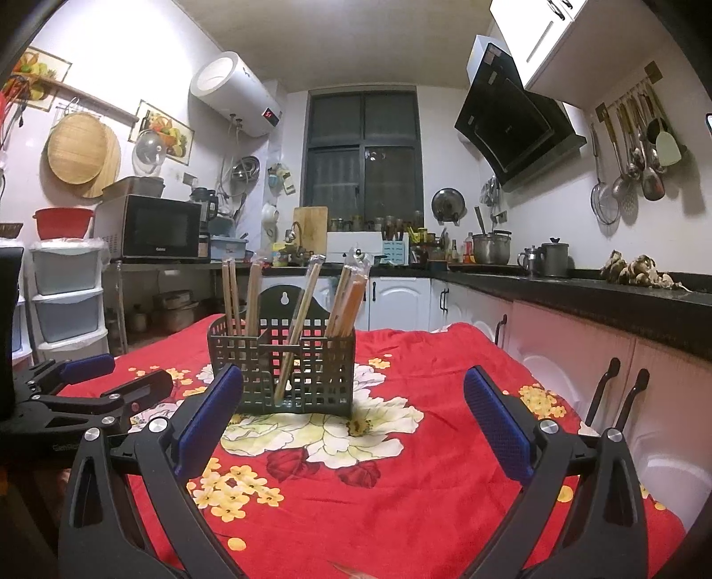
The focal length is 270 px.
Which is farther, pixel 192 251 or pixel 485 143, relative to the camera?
pixel 485 143

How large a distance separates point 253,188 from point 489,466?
2.424 metres

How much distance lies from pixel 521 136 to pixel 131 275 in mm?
2205

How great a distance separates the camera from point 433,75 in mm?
1992

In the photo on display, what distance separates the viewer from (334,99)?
2432 mm

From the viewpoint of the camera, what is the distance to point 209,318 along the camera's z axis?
0.740 meters

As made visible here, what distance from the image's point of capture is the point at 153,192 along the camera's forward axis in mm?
923

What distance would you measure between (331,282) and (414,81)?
2255mm

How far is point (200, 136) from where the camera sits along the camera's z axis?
155.0 centimetres

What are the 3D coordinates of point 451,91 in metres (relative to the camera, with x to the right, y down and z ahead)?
(1.013, -2.061, 2.118)

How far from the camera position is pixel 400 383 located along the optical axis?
401mm

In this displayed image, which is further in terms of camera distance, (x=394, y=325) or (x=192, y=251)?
(x=394, y=325)

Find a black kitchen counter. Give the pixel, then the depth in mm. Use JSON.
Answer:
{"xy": [578, 293], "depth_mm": 281}

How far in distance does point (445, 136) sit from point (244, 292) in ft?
7.368

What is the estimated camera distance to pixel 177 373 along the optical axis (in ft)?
1.274

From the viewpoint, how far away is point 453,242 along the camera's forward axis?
2181mm

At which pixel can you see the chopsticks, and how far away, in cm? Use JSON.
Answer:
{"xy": [339, 298], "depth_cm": 30.0}

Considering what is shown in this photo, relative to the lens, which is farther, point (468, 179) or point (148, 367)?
point (468, 179)

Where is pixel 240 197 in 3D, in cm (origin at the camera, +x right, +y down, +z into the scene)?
(-96.7, -80.3, 209.8)
